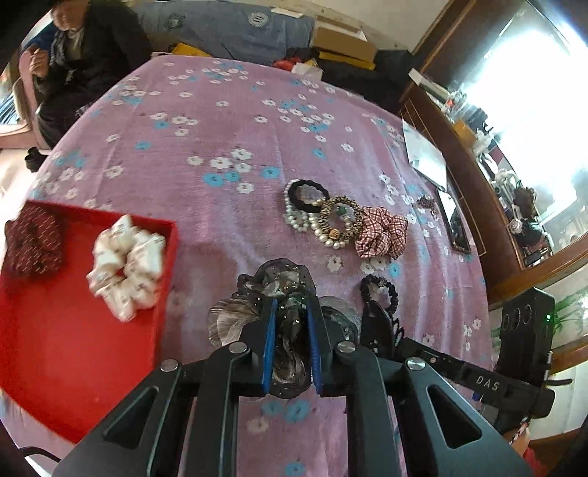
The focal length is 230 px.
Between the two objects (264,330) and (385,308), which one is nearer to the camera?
(264,330)

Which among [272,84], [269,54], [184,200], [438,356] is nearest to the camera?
[438,356]

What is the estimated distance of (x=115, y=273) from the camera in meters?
0.156

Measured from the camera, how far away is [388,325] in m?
0.183

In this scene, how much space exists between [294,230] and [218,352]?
0.679ft

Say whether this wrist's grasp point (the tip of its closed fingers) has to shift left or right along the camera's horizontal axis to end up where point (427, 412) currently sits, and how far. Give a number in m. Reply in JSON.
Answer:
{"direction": "right", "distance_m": 0.039}

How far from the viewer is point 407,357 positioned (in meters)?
0.166

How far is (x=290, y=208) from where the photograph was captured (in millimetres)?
280

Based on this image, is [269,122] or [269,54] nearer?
[269,122]

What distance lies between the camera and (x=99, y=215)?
0.166 metres

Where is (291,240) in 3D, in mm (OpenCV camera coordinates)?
(-1, -5, 264)

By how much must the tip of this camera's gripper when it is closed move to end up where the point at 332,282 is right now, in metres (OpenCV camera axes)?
(0.046, 0.009, 0.127)

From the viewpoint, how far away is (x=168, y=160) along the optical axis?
0.830ft

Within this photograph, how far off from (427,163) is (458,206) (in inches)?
5.33

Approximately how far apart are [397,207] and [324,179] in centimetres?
14.3

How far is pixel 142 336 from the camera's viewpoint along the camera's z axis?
0.530ft

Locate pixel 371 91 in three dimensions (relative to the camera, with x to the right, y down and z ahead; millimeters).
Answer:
(449, -879, 1015)

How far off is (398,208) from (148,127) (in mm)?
437

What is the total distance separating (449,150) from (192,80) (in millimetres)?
854

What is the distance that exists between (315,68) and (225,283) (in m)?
1.116

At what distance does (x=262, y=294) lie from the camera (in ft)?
0.460

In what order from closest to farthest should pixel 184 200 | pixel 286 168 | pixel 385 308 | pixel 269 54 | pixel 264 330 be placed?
pixel 264 330
pixel 184 200
pixel 385 308
pixel 286 168
pixel 269 54

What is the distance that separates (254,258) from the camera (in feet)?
0.783

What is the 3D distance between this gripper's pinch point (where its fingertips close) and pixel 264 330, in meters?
0.041

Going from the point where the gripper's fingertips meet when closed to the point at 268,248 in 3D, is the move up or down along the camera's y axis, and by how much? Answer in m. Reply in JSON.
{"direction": "up", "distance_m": 0.031}

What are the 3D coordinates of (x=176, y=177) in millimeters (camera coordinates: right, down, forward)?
(-145, -84, 246)
